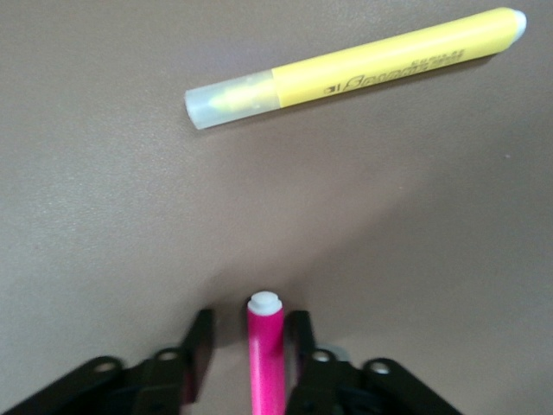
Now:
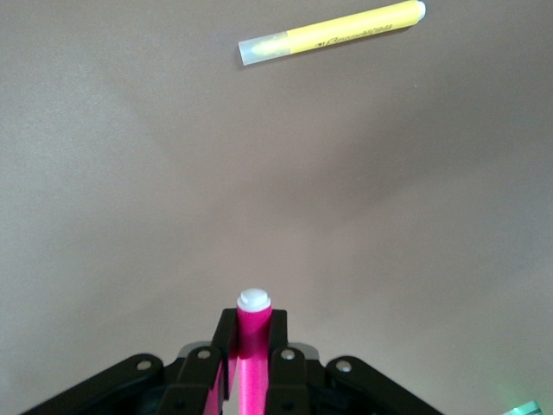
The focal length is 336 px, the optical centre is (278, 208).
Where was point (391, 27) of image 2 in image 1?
[462, 55]
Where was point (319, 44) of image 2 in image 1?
[330, 89]
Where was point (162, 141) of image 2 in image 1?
[65, 258]
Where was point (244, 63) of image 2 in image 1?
[198, 126]
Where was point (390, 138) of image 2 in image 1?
[466, 247]
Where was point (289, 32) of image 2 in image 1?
[275, 71]
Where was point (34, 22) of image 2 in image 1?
out of view
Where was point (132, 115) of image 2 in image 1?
[13, 216]
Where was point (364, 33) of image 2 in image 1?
[412, 67]
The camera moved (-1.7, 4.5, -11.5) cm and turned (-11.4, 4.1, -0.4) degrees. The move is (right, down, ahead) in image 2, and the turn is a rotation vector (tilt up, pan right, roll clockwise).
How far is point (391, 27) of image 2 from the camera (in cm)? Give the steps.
In image 1: (462, 55)
Lens distortion: small
With the camera's turn undone = (462, 55) rotated by (11.4, -4.1, 0.4) degrees = (453, -25)
Parallax in x = 453 − 391 = 62 px
Pixels from centre = 453 − 278 = 175 px
Depth = (focal length × move right − pixels from centre × move ahead) ÷ parallax = (336 × (-1.7) − 175 × (-11.5)) ÷ 62 = (-571.2 − (-2012.5)) ÷ 62 = 1441.3 ÷ 62 = 23.2 cm
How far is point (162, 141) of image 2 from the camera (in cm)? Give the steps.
In image 1: (65, 258)
Lens distortion: small
With the camera's turn undone = (65, 258) rotated by (11.4, -4.1, 0.4) degrees = (32, 190)
Parallax in x = 32 − 162 = -130 px
Pixels from centre = 32 − 278 = -246 px
Depth = (focal length × move right − pixels from centre × move ahead) ÷ parallax = (336 × (-1.7) − (-246) × (-11.5)) ÷ (-130) = (-571.2 − 2829) ÷ (-130) = -3400.2 ÷ (-130) = 26.2 cm
